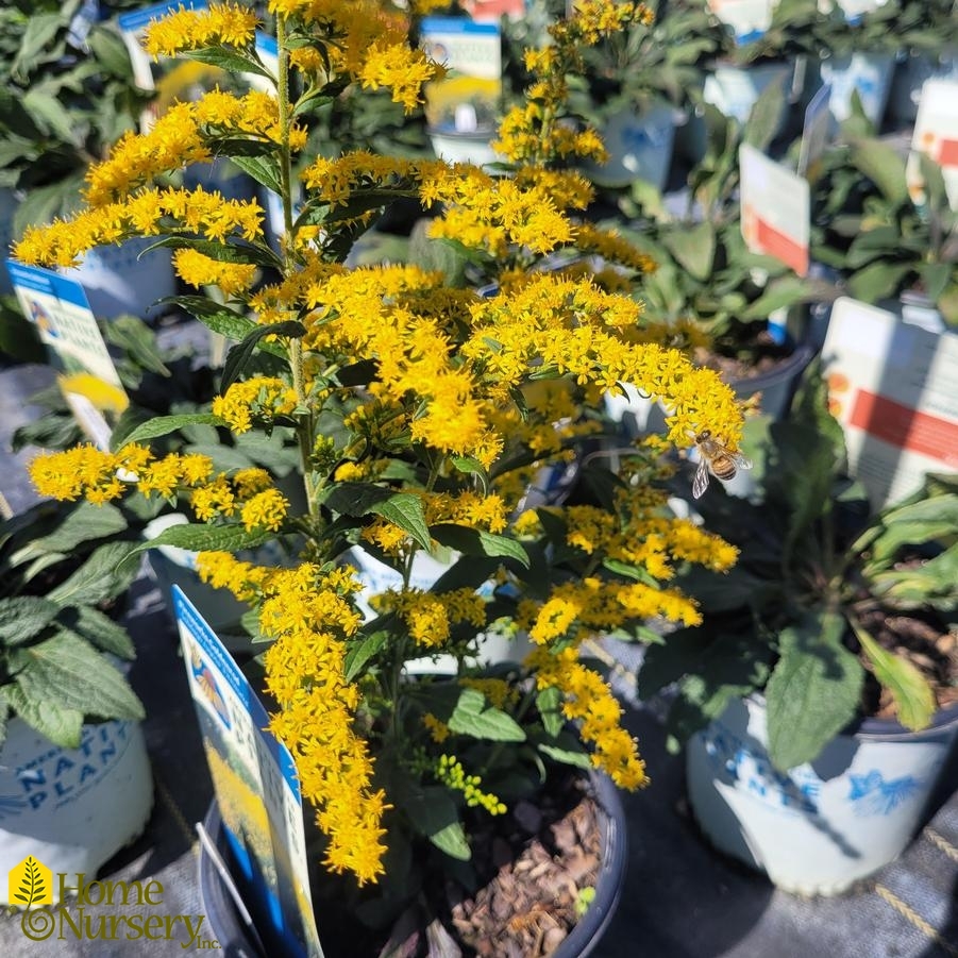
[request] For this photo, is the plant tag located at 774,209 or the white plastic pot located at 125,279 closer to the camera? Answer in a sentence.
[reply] Of the plant tag located at 774,209 and the white plastic pot located at 125,279, nearest the camera position is the plant tag.
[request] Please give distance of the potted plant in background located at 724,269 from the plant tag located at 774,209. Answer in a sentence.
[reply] The segment joining the potted plant in background located at 724,269 and the plant tag located at 774,209 has a length of 0.14 m.
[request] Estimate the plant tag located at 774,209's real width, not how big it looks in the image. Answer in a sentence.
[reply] The plant tag located at 774,209 measures 0.06 m across.
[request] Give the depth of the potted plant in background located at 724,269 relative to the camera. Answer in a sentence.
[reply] The distance from the camera to the potted plant in background located at 724,269 is 1.23 m.
